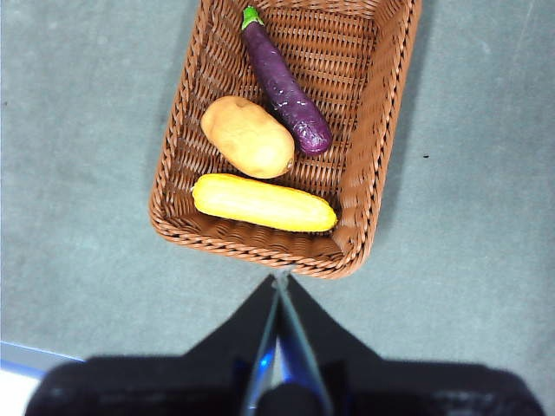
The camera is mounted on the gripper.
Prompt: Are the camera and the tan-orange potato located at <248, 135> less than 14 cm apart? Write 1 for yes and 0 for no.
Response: 0

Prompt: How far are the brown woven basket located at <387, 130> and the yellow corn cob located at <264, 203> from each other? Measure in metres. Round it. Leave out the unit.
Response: 0.12

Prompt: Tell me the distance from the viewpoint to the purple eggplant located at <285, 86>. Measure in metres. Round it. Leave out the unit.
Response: 0.35

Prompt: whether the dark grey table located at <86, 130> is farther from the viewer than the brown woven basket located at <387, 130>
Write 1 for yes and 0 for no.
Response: 1

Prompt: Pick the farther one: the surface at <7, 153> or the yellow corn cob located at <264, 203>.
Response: surface at <7, 153>

